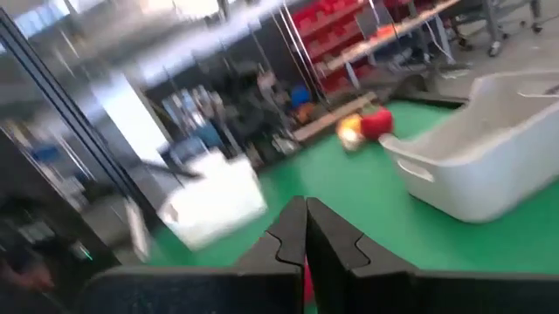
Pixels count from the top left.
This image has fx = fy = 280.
The photo places pixel (x=26, y=114) at a depth of 11.2 ft.
Seen from the camera, pixel (x=478, y=55) lies at a depth of 11.1 ft.
A string stretched from pixel (x=319, y=23) to pixel (x=445, y=69) would measure 5.5 ft.
The real-world distance between pixel (x=341, y=30) and pixel (x=26, y=114) is approximately 13.3 ft.
